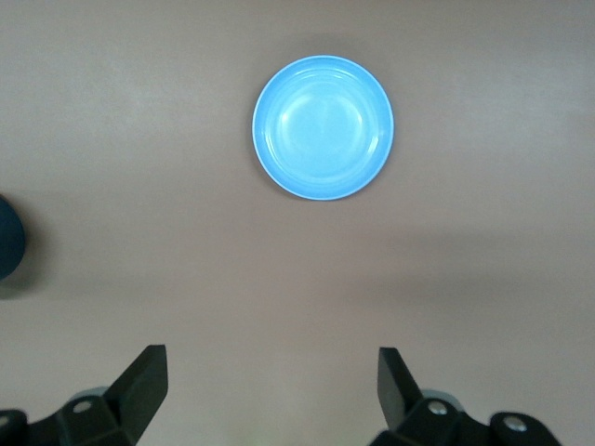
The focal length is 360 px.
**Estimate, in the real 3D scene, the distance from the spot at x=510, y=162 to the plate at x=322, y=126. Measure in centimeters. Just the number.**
29.3

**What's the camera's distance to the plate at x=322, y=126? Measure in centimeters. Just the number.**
52.6

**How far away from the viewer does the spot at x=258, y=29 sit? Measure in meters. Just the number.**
0.506

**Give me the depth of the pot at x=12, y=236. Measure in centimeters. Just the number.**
53.6

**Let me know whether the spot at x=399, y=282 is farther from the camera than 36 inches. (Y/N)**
N

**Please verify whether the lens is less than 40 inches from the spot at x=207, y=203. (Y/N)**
Y

